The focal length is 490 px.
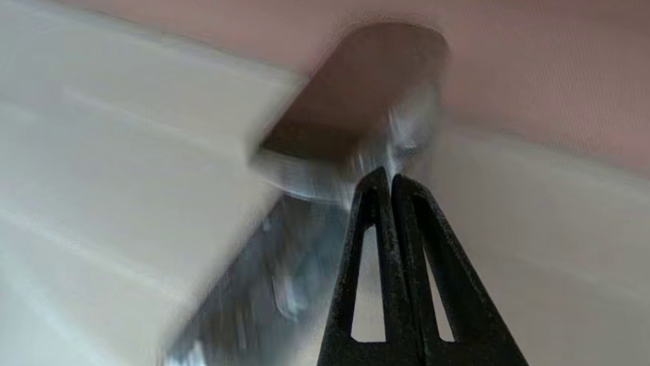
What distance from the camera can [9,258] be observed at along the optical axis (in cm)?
37.7

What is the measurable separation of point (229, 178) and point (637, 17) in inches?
10.77

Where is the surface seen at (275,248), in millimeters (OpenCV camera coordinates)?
(-15, 21, 151)

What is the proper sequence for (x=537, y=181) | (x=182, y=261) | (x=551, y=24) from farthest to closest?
(x=182, y=261) → (x=537, y=181) → (x=551, y=24)

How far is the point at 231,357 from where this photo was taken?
0.14 meters

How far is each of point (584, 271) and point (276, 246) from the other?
217 millimetres

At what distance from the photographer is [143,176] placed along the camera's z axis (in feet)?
1.25

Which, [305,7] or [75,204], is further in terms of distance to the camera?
[75,204]

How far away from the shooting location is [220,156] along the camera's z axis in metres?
0.37

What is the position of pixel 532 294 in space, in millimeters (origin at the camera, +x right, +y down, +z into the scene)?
(125, 67, 280)

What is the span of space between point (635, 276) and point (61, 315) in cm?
38.8

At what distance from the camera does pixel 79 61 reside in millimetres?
376

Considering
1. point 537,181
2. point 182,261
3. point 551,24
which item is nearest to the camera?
point 551,24

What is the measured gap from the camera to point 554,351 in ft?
0.84

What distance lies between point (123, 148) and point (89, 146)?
0.03 metres

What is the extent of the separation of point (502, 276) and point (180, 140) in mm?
254

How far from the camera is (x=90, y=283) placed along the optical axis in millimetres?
350

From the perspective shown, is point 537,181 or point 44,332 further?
point 44,332

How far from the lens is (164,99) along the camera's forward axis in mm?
363

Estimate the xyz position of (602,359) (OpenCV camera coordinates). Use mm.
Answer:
(153, 97, 252)

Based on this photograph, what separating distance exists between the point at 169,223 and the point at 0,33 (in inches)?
7.93

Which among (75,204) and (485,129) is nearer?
(485,129)

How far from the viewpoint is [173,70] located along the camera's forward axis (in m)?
0.34
